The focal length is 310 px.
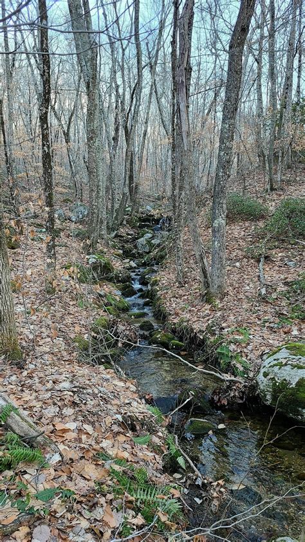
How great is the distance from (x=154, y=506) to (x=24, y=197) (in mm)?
16904

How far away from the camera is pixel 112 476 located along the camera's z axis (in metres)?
3.05

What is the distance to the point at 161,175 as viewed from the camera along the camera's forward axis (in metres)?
31.5

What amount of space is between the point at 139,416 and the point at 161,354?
3.21 m

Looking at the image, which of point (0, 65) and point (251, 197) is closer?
point (251, 197)

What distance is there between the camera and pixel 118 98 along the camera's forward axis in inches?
627

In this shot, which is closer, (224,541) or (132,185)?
(224,541)

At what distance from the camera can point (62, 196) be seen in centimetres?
2202

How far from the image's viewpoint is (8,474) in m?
2.68

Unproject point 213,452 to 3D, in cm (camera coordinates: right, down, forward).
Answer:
(92, 274, 470)

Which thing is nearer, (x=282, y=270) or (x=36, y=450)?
(x=36, y=450)

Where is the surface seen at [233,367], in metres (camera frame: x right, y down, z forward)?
(1.62, 1.92, 6.20)

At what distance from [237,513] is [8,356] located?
12.2 ft

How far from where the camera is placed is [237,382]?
5840 mm

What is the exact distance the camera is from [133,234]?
18.4 meters

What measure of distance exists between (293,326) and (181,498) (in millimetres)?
4453

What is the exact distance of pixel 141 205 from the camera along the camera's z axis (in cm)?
2642

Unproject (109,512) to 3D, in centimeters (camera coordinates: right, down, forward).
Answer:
(-37, 208, 267)

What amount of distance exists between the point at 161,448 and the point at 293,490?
1764 millimetres

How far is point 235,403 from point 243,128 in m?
16.9

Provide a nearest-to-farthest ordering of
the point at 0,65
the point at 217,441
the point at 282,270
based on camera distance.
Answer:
the point at 217,441
the point at 282,270
the point at 0,65

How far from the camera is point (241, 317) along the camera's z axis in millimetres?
7461

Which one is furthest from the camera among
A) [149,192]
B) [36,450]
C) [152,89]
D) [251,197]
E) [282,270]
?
[149,192]
